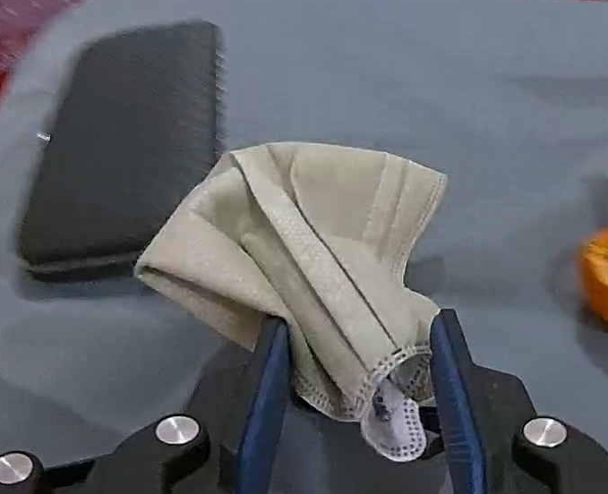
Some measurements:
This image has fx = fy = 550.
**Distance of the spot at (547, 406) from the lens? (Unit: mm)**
About 143 millimetres

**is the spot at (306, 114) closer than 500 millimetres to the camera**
Yes

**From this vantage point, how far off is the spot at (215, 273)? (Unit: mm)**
About 122 millimetres

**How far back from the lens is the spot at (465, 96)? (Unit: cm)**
About 24.1 centimetres

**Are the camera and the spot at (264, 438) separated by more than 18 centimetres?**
No

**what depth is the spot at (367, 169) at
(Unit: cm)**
About 14.2 centimetres

